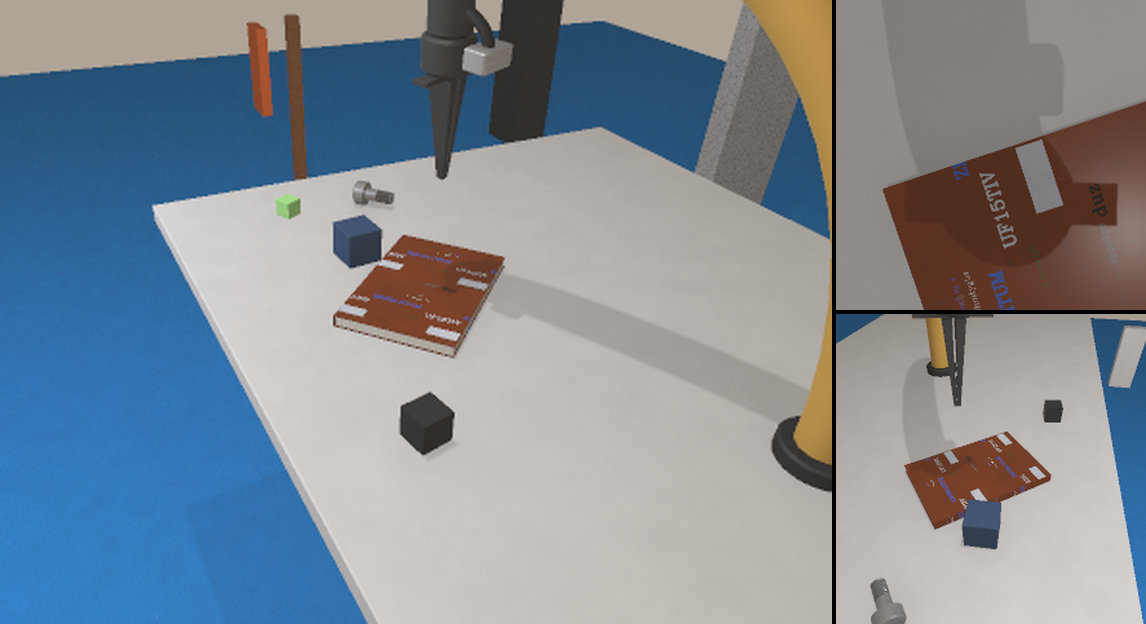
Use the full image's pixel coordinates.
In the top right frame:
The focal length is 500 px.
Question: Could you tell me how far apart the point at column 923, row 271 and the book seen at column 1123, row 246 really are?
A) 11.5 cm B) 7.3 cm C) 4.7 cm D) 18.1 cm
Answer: A)

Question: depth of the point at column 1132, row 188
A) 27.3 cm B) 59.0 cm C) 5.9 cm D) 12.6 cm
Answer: A)

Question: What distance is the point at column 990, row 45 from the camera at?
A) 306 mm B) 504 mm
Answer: A)

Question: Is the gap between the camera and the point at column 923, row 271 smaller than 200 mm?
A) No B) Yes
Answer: A)

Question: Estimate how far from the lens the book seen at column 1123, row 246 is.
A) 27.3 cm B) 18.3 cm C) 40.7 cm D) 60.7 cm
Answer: A)

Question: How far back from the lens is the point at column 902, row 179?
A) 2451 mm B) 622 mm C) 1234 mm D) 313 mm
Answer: D)

